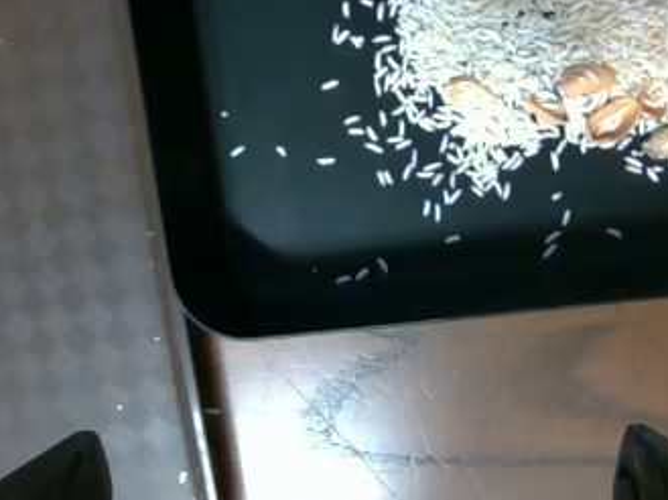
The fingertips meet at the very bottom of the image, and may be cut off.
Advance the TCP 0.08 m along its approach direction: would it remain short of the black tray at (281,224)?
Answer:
Yes.
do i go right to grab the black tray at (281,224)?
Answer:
No.
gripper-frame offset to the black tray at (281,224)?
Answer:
Left by 0.028 m, then down by 0.029 m, then forward by 0.166 m.
